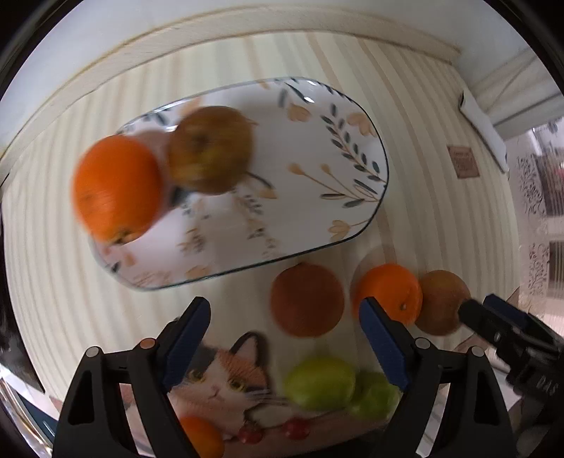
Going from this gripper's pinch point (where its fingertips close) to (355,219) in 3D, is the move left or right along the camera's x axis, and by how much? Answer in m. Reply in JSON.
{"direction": "right", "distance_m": 0.058}

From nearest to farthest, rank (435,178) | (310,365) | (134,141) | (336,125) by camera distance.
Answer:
(134,141)
(310,365)
(336,125)
(435,178)

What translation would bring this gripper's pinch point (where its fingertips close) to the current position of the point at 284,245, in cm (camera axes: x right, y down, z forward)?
(0.1, -3.1, 2.9)

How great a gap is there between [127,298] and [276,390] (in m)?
0.170

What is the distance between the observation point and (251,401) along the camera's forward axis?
0.170 metres

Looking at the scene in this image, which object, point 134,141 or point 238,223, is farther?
point 238,223

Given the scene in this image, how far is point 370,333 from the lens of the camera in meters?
0.091

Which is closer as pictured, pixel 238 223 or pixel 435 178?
pixel 238 223

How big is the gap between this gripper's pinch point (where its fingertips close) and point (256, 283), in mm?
51

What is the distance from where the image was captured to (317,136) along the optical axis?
179 millimetres

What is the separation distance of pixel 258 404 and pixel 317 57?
39.7cm

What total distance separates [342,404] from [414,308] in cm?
9.9

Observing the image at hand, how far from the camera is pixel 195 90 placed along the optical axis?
178mm

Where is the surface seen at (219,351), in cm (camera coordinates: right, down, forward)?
(-5.8, 10.1, 17.0)

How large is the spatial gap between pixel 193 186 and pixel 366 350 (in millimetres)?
208

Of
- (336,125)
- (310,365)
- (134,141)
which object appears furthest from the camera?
(336,125)

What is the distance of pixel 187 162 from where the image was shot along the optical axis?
0.381 feet

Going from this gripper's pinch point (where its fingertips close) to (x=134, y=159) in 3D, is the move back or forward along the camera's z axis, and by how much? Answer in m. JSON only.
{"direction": "back", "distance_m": 0.024}

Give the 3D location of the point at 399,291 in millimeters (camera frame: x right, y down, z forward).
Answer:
(89, 39, 144)

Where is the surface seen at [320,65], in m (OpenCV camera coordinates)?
(0.044, -0.208, 0.193)

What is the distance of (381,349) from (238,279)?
126 mm

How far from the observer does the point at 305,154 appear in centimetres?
17.7

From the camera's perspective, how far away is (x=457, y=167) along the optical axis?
0.208 meters

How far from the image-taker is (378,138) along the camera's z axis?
0.535 feet

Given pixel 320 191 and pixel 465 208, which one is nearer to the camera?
pixel 320 191

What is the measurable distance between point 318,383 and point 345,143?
8.12 inches

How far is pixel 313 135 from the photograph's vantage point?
0.178 metres
